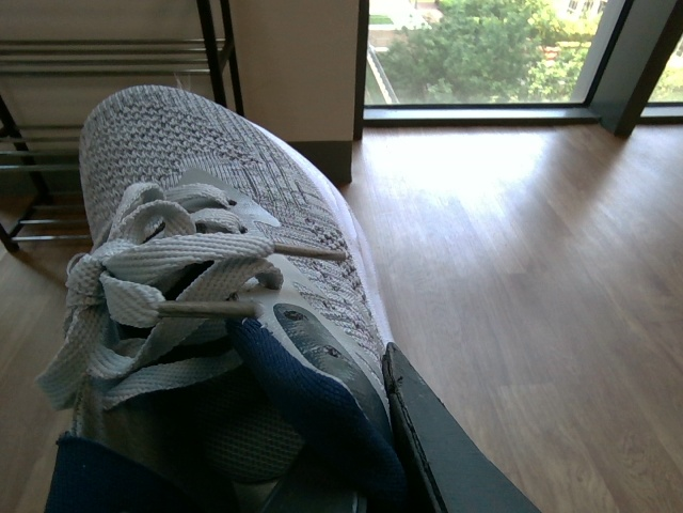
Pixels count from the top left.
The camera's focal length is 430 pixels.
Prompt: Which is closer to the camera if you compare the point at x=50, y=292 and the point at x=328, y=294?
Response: The point at x=328, y=294 is closer to the camera.

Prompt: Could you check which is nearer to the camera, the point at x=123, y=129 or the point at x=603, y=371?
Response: The nearer one is the point at x=123, y=129.

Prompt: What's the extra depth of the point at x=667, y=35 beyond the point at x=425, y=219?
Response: by 28 cm

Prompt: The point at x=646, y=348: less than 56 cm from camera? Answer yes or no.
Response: No

